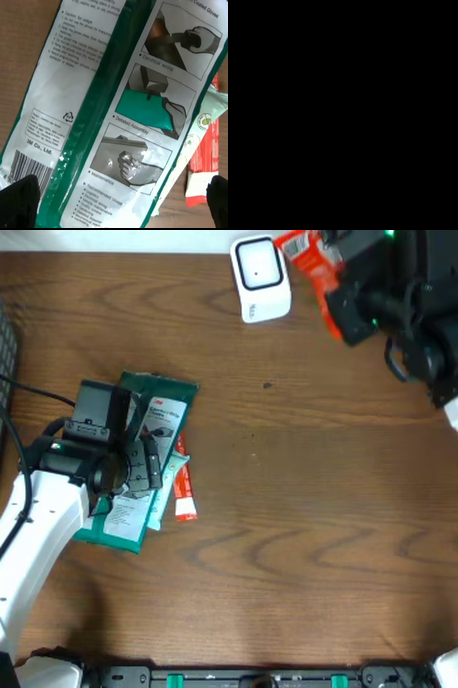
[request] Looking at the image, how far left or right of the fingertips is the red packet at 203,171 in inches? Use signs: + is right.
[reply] 2.9
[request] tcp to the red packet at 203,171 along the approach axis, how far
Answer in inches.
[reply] 2.8
